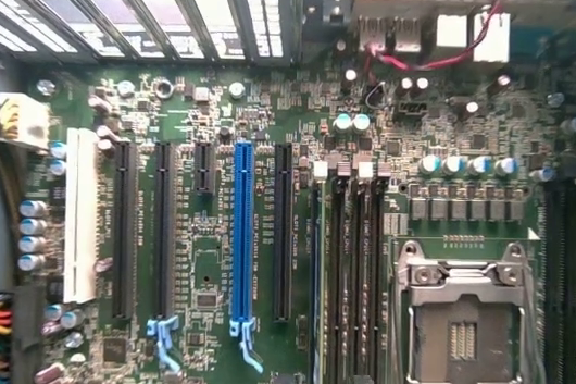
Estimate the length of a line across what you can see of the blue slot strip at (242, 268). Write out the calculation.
Real size ≈ 11.0 cm
Edge pixels: (237, 142), (246, 363)
Size in pixels = sqrt((246 - 237)^2 + (363 - 142)^2) = 221 px
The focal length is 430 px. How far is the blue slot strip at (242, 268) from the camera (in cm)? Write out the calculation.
Distance from the camera = focal length * real size / size in pixels = 430 * 11.0 / 221 = 21.4 cm
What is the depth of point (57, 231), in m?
0.22
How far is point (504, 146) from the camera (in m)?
0.23
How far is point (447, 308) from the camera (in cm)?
22.4
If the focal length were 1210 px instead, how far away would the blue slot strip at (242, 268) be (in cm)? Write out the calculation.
Distance from the camera = focal length * real size / size in pixels = 1210 * 11.0 / 221 = 60.2 cm
